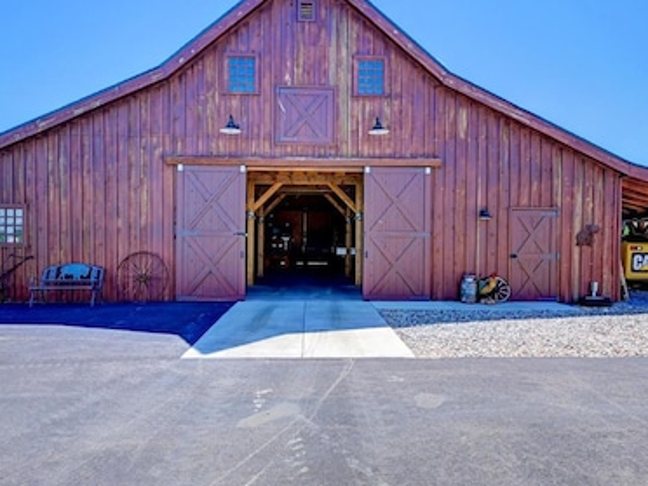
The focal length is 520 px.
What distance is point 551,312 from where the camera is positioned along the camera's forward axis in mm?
10000

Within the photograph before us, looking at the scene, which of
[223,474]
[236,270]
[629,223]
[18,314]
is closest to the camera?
[223,474]

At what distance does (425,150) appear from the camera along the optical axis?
11.4 m

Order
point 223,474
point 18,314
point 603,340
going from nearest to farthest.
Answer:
point 223,474 < point 603,340 < point 18,314

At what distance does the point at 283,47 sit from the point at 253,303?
5.54 m

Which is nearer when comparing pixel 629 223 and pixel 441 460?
pixel 441 460

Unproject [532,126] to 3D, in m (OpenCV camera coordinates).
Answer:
(4.52, -2.55, 11.20)

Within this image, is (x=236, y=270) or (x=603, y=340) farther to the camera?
(x=236, y=270)

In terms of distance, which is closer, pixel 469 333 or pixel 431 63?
pixel 469 333

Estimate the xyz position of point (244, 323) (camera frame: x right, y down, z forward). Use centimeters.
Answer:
(-130, 130, 855)

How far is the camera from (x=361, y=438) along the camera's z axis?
3895mm

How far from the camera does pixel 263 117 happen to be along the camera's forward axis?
11275 millimetres

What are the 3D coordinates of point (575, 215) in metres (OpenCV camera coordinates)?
(5.64, -0.64, 11.55)

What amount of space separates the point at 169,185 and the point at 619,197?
9.98 meters

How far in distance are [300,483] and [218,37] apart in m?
10.0

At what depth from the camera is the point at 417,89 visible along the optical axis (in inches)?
449

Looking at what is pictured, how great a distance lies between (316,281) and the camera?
15805 mm

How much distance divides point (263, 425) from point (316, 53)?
9.07 metres

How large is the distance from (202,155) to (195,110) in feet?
3.27

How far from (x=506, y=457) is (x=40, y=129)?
424 inches

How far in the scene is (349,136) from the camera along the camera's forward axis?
11370 millimetres

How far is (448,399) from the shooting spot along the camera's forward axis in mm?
4764

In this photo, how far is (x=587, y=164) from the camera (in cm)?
1152
